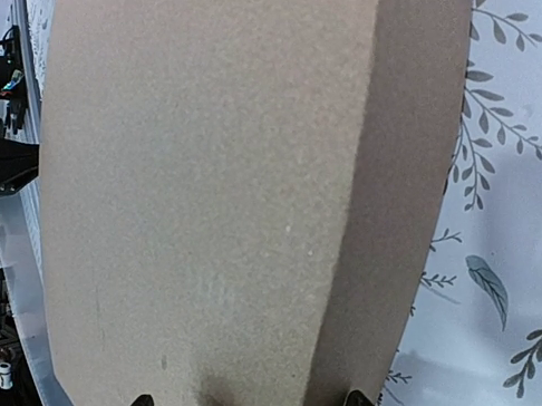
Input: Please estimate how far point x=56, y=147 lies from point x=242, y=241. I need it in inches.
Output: About 5.0 in.
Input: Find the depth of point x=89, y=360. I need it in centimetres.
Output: About 14.8 cm.
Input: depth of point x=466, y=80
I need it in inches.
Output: About 3.9 in.
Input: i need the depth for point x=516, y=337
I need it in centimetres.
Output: About 9.4 cm.
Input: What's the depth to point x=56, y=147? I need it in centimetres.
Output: About 15.6 cm.
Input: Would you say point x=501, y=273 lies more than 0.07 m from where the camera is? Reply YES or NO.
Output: YES.
